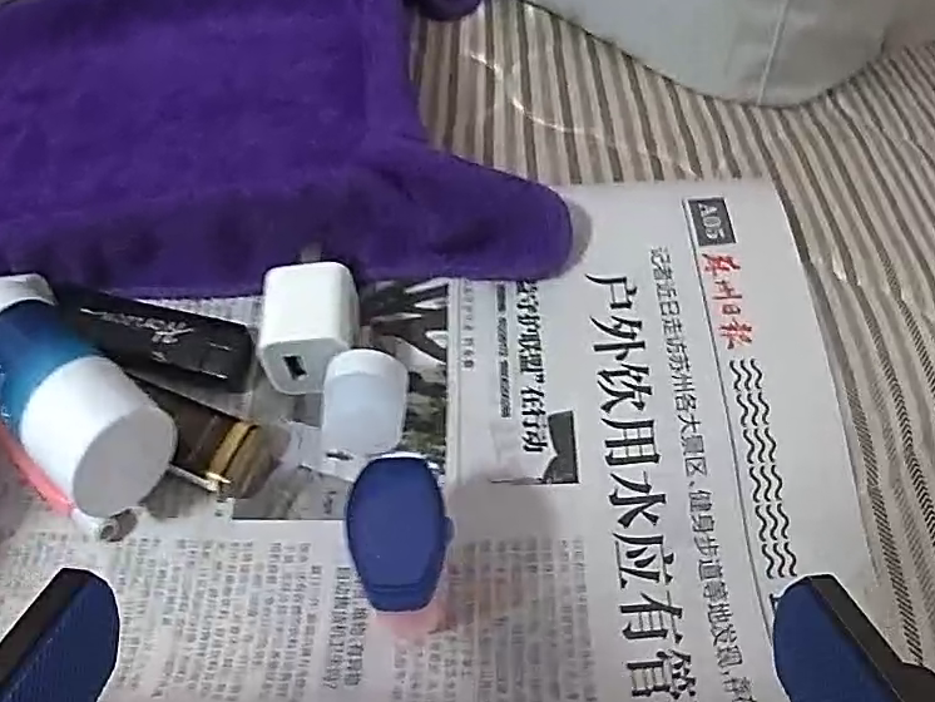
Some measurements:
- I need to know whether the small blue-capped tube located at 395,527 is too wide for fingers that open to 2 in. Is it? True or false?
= false
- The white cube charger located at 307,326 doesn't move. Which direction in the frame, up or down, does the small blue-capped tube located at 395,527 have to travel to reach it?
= up
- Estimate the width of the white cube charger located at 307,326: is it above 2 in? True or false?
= false
